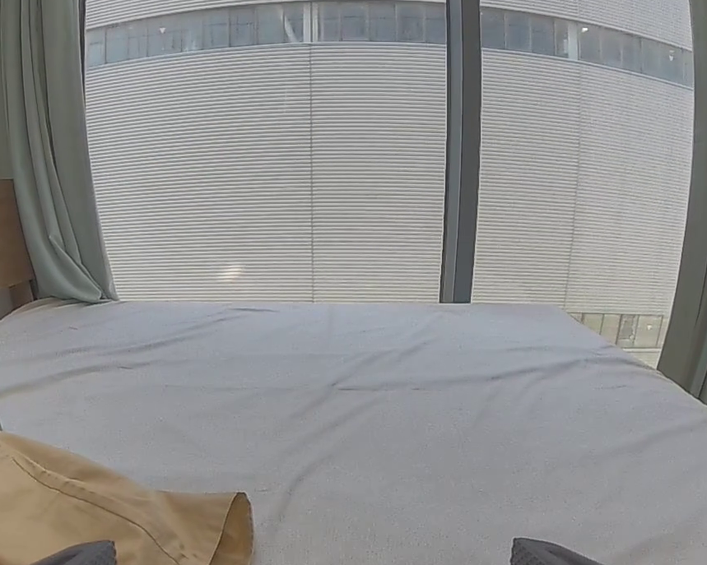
Find the depth of the point at (402, 412). ~0.71 m
Measure the straight-line distance from the point at (378, 99) to the point at (90, 363). ~1.27 m
For this photo, is the point at (90, 363) or the point at (378, 99) closer to the camera? The point at (90, 363)
How far is it from the point at (447, 21) over to the point at (402, 412)? ~1.43 m
If I drew a straight line from the point at (276, 191) to the point at (144, 194), how long would it be? ~0.50 m
Let me know the depth of the point at (276, 191). ~1.54 m
